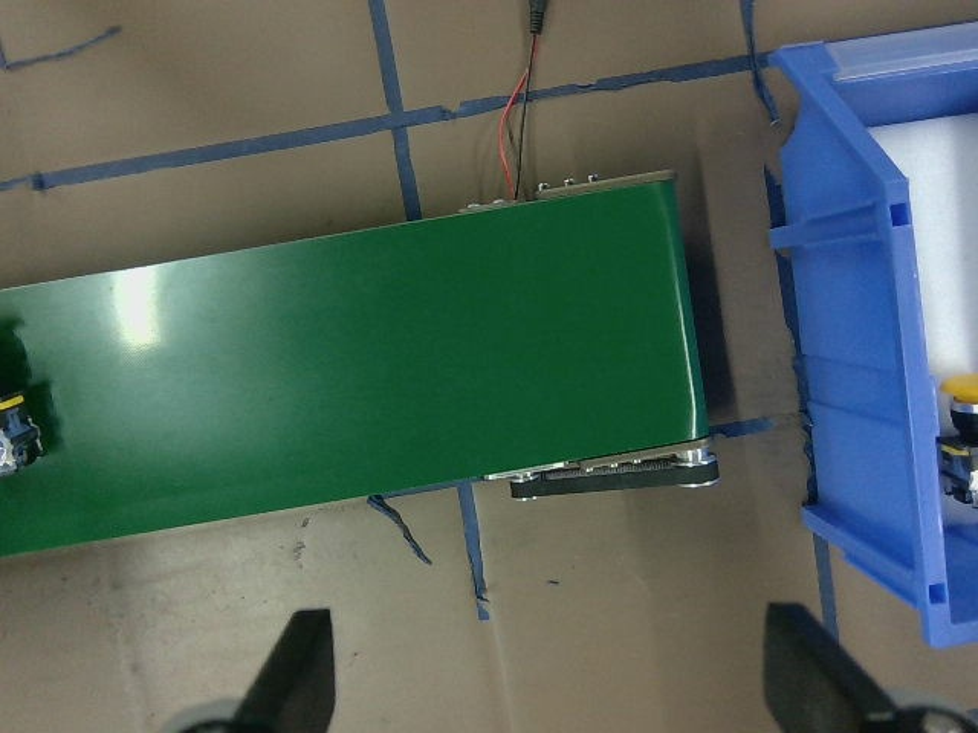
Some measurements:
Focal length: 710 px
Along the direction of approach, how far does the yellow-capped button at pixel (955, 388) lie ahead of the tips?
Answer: around 0.278 meters
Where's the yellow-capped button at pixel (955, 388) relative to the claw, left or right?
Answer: right
